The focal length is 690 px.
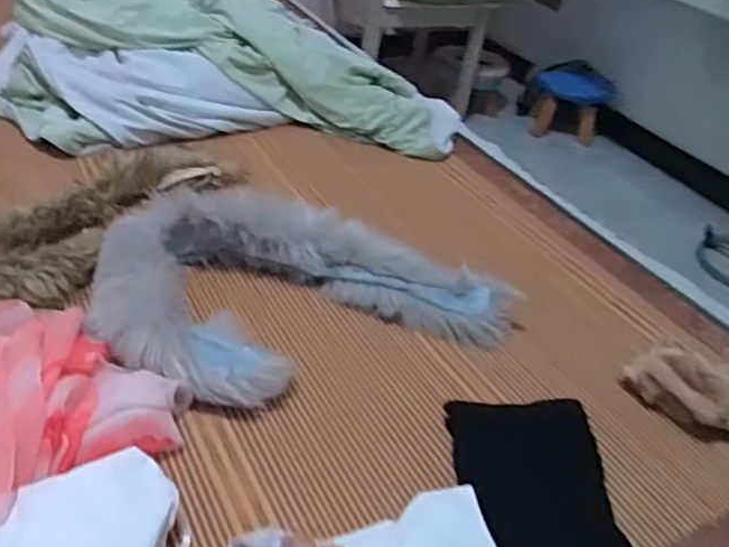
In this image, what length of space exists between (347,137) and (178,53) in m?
0.32

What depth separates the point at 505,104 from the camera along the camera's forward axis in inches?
102.97

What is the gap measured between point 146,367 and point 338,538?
0.24 meters

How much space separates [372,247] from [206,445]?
1.045ft

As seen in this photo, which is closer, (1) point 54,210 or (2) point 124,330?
(2) point 124,330

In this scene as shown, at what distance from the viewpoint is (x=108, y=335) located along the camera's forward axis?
690 mm

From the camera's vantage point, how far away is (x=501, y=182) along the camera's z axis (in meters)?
1.13

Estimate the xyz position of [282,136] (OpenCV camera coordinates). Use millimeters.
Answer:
(-136, -228, 1130)

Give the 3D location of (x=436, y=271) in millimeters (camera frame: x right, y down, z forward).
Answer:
(85, -3, 830)

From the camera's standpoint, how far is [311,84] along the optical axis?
113.6 cm

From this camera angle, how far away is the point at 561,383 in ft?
2.42

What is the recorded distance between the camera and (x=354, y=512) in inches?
23.55

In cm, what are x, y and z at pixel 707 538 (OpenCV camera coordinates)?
(30.0, 23.1, 62.3)

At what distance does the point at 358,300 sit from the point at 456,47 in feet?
6.84

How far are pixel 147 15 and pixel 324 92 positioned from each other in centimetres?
34.2

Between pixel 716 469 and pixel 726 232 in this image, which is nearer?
pixel 716 469

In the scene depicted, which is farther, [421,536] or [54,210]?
[54,210]

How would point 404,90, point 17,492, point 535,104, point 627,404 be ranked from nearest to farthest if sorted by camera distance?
point 17,492, point 627,404, point 404,90, point 535,104

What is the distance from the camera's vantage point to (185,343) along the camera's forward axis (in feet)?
2.19

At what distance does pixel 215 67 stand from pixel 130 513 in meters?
0.82

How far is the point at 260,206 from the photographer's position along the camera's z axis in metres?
0.83

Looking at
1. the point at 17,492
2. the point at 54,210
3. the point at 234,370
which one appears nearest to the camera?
the point at 17,492

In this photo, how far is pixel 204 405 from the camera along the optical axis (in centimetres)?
66.3
